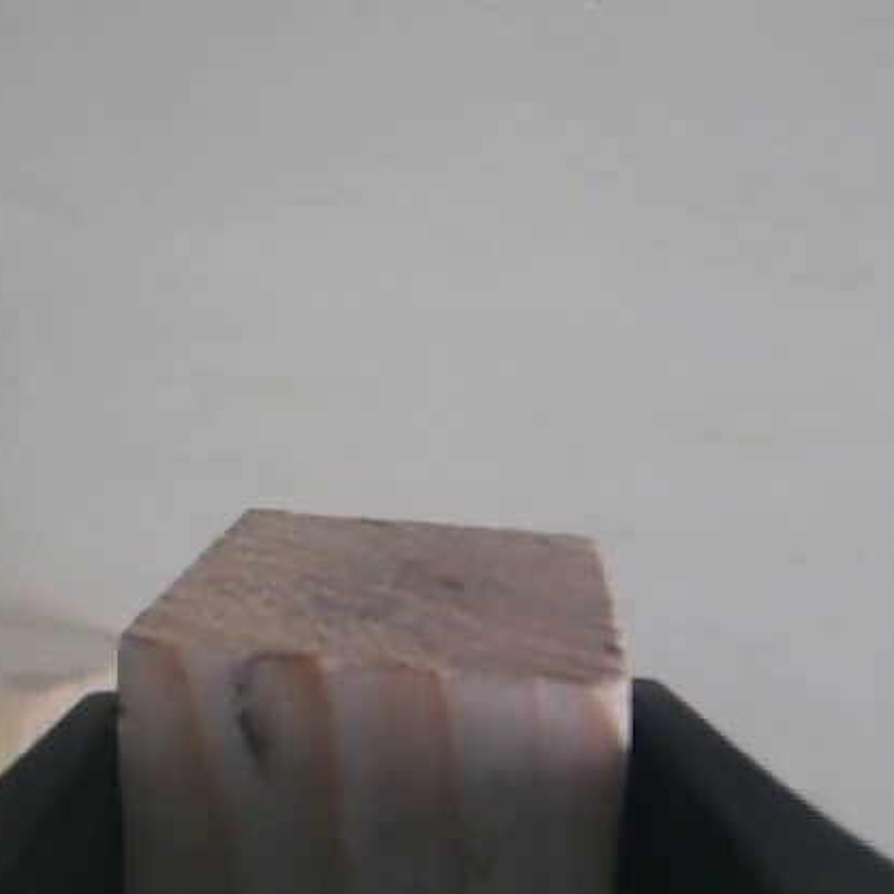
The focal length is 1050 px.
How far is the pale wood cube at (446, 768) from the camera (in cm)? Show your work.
Real span ~ 5.0 cm
Edges: (122, 768), (623, 768)
Span in pixels = 623 - 122 = 501 px
Depth = focal length * real span / span in pixels = 1050 * 5.0 / 501 = 10.5 cm
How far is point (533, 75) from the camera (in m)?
0.29
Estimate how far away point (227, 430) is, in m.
0.30
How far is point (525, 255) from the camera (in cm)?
29.0
